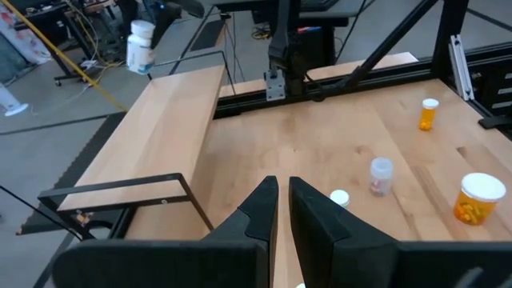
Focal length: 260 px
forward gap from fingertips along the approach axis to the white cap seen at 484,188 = 199 mm
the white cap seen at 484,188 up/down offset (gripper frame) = 109 mm down
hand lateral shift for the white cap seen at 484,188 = 284 mm to the right
